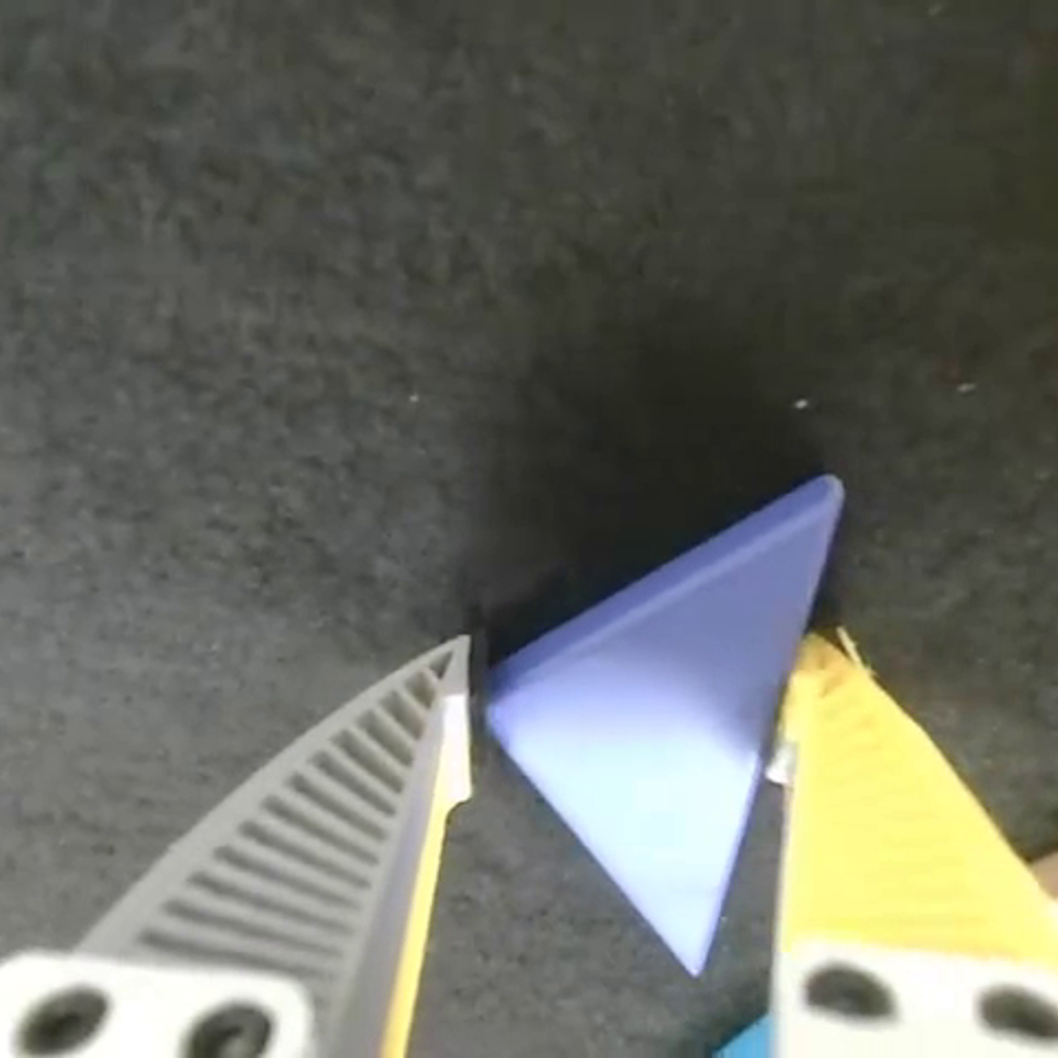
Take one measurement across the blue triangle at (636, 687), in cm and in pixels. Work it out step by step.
Real size ≈ 2.9 cm
Edges: (518, 652), (769, 727)
Size in pixels = √((769 - 518)² + (727 - 652)²) = 262 px
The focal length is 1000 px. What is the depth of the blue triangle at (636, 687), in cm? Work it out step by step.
Distance = focal length × real size / size in pixels = 1000 × 2.9 / 262 = 11.1 cm
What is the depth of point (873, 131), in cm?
8.9
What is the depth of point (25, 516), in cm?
11.2
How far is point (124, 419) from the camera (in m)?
0.106
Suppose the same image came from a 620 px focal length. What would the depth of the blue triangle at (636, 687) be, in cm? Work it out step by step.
Distance = focal length × real size / size in pixels = 620 × 2.9 / 262 = 6.9 cm
